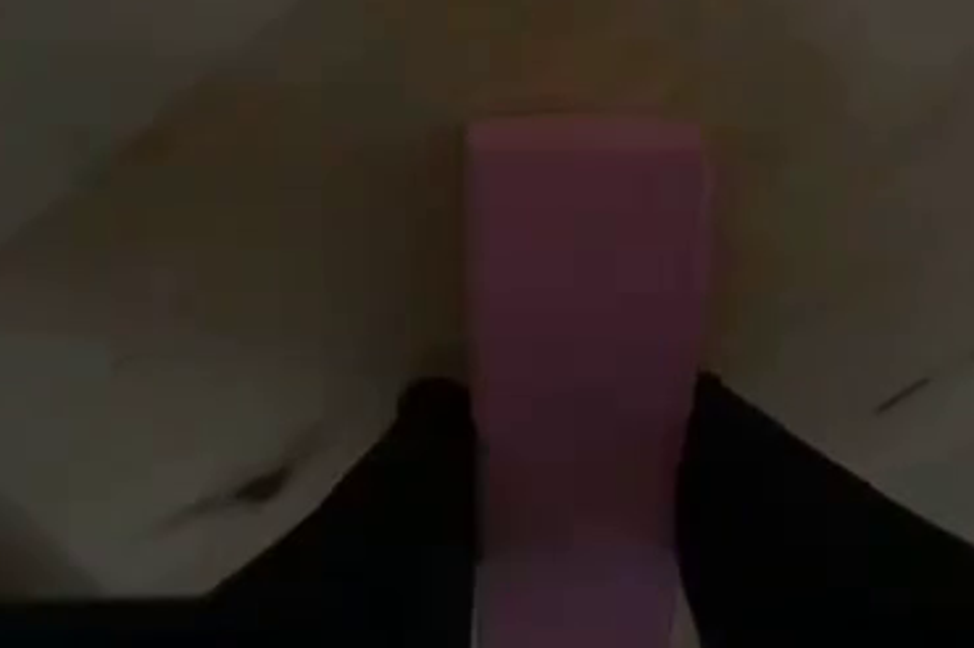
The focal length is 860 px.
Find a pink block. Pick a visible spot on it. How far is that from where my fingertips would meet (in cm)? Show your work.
Where the fingertips would meet: at (574, 418), depth ≈ 11.0 cm
Pink block: at (585, 185), depth ≈ 8.3 cm
Forward = object depth - fingertip depth = 8.3 - 11.0 = -2.7 cm
Right of the fingertips ≈ -0.1 cm
Down from the fingertips ≈ -2.7 cm
Distance = sqrt(forward^2 + right^2 + down^2) = sqrt((-2.7)^2 + (-0.1)^2 + (-2.7)^2) = 3.8 cm
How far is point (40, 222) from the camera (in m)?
0.091
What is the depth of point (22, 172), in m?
0.089
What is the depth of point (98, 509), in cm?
10.5
